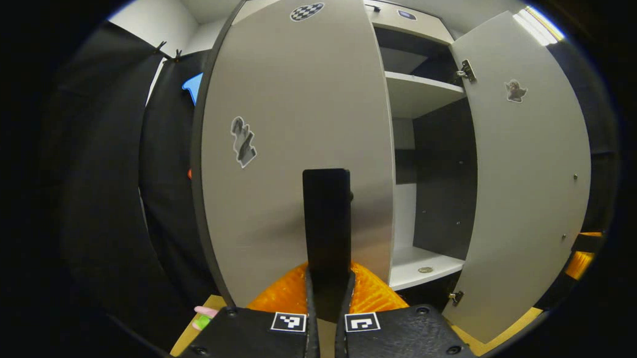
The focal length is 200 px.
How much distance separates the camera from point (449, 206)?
1.301ft

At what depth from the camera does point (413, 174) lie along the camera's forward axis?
55.1 cm

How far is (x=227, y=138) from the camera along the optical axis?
0.739 ft

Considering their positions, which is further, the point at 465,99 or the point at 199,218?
the point at 465,99

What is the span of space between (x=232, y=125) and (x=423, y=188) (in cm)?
52.0

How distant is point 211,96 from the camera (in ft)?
0.717

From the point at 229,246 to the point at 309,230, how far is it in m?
0.180

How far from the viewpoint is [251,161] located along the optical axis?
9.00 inches

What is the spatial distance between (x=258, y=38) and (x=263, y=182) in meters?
0.260

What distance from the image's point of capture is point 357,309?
7.3 centimetres

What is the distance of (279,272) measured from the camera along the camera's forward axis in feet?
0.777

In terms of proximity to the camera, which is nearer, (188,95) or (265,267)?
(265,267)

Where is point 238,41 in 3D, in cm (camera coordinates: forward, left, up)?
(22.0, 13.5, 24.8)

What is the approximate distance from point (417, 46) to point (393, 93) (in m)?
0.175

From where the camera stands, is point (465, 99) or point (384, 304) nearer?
point (384, 304)

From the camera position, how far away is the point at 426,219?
50.1cm

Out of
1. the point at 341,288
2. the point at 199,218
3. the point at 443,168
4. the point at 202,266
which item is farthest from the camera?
the point at 202,266

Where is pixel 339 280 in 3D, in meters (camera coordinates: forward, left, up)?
(0.106, -0.012, -0.072)

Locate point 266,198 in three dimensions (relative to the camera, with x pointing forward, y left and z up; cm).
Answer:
(23.1, 6.3, -2.7)

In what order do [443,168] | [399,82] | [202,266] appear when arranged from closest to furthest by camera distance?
[399,82] → [443,168] → [202,266]

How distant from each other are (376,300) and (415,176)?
1.805 feet

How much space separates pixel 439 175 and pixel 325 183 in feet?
1.465

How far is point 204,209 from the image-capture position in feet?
0.735
